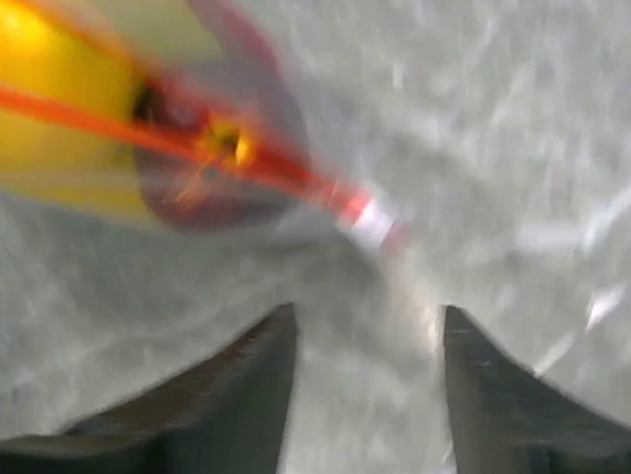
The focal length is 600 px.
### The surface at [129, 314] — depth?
around 351 mm

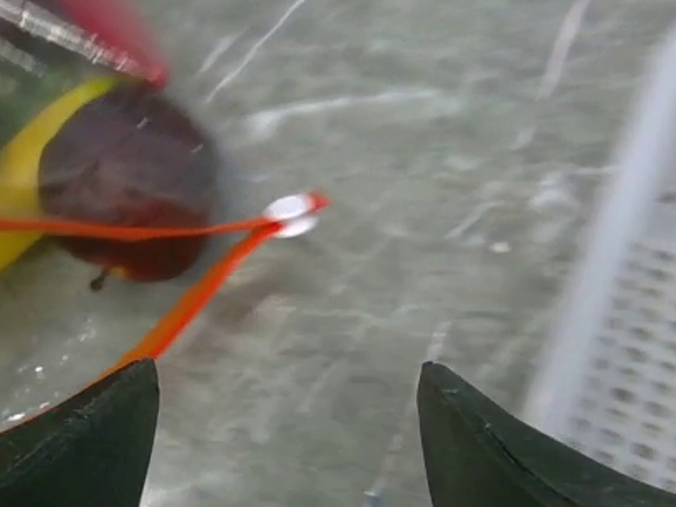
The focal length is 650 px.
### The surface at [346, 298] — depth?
around 286 mm

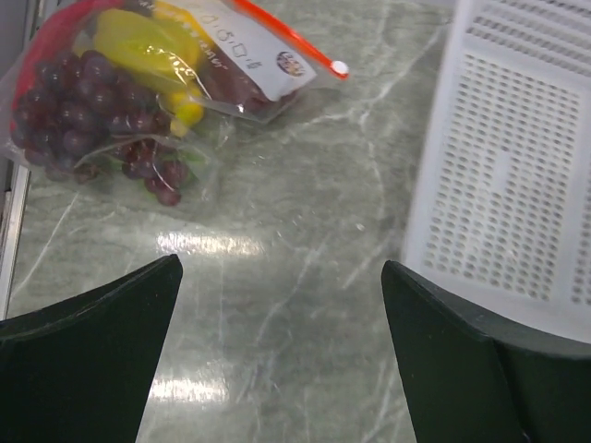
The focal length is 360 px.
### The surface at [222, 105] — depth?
around 290 mm

